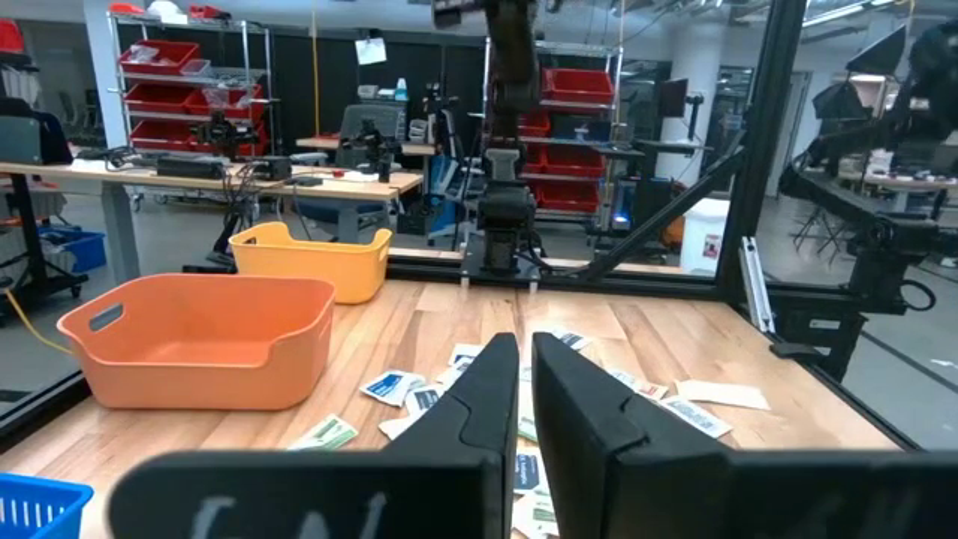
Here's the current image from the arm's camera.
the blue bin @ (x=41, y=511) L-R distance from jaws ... Left 24.5 cm.
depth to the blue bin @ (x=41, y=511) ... 25.5 cm.
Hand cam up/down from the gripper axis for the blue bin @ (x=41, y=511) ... Down.
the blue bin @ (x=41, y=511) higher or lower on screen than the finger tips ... Lower.
